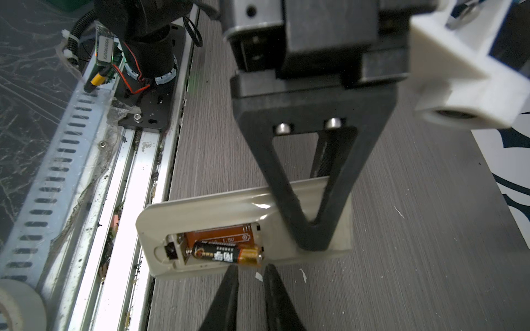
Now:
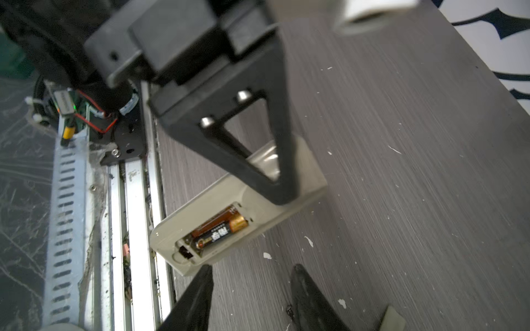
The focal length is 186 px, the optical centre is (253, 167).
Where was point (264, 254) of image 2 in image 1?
[256, 274]
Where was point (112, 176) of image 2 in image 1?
[125, 140]
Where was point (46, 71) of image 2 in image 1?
[103, 13]
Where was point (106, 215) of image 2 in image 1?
[106, 177]
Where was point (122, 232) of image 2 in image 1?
[117, 201]
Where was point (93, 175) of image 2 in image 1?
[106, 131]
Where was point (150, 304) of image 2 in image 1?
[123, 290]
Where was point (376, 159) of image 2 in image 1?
[381, 215]
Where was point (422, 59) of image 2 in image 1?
[436, 139]
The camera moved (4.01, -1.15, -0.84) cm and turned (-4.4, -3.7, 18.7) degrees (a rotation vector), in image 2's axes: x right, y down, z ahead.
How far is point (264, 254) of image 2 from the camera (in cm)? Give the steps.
Match in image 1: (256, 274)
Lens distortion: small, but non-square pixels can throw off triangulation
Estimated depth ≈ 24.1 cm
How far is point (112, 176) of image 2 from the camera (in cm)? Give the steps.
Match in image 1: (125, 140)
Lens distortion: small
With the camera's turn undone = (125, 140) rotated by (4.4, 3.7, -18.7) degrees = (137, 166)
Shift in x = 137 - 112 = 25 px
Pixels from centre = 137 - 253 = -116 px
Depth = (focal length * move right - pixels from centre * move ahead) / shift = (186 * 4.01 - (-116) * (-0.84)) / 25 = (745.86 - 97.44) / 25 = 648.42 / 25 = 25.9 cm
